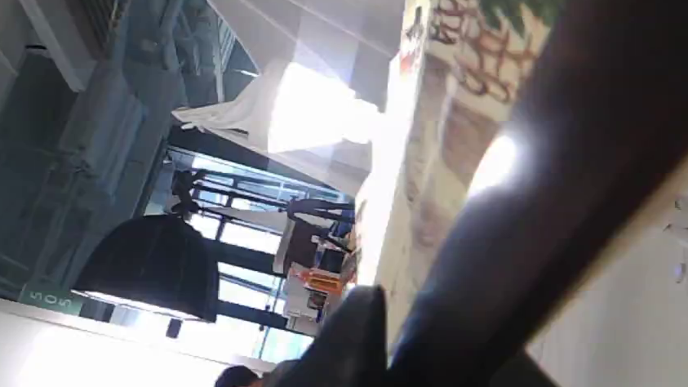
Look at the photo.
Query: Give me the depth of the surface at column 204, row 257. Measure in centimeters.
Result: The surface at column 204, row 257 sits about 417.0 centimeters away.
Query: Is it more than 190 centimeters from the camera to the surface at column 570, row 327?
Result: No.
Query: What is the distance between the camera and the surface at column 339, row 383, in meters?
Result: Depth: 0.085 meters.
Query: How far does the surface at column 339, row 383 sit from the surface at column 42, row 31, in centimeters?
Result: It's about 486.9 centimeters.
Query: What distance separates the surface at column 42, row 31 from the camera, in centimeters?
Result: I'd say 451.4 centimeters.
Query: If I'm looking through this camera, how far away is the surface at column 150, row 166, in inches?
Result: Looks like 220.5 inches.
